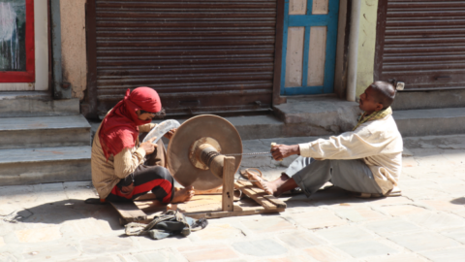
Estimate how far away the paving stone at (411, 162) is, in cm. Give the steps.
Edges: (402, 163), (418, 163)
Actual size ≈ 19.4 cm
Apparent size = 418 - 402 = 16 px
Focal length ≈ 540 px
Distance from the camera = focal length · actual size / apparent size = 540 · 19.4 / 16 = 654.8 cm
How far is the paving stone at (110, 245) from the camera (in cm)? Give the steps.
Edges: (82, 246), (131, 242)
Actual size ≈ 36.0 cm
Apparent size = √((131 - 82)² + (246 - 242)²) = 49 px
Distance from the camera = focal length · actual size / apparent size = 540 · 36.0 / 49 = 396.7 cm
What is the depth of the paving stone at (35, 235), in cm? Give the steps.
Edges: (17, 237), (60, 232)
Actual size ≈ 32.4 cm
Apparent size = √((60 - 17)² + (237 - 232)²) = 43 px
Distance from the camera = focal length · actual size / apparent size = 540 · 32.4 / 43 = 406.9 cm
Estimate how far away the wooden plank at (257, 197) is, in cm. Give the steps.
Edges: (234, 182), (275, 210)
Actual size ≈ 44.4 cm
Apparent size = √((275 - 234)² + (210 - 182)²) = 50 px
Distance from the camera = focal length · actual size / apparent size = 540 · 44.4 / 50 = 479.5 cm
